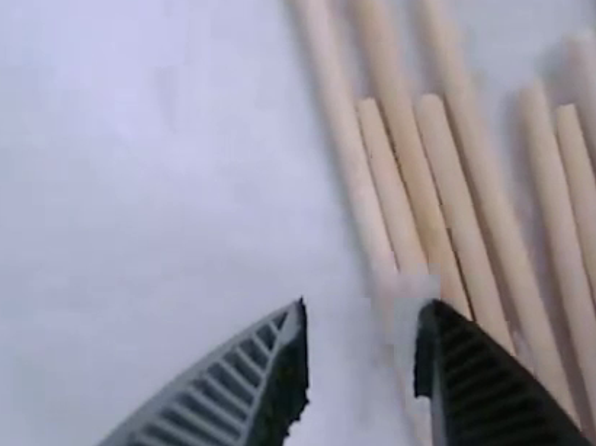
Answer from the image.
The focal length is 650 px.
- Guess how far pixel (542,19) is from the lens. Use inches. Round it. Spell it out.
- five inches
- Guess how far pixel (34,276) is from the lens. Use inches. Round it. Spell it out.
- six inches
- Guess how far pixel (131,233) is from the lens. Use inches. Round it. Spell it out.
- six inches
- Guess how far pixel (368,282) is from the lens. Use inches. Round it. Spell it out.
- five inches
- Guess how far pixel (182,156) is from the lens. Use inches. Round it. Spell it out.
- five inches
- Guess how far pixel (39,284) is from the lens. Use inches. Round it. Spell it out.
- six inches
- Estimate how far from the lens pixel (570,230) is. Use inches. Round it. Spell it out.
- five inches
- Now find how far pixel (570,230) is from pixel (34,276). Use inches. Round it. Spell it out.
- four inches
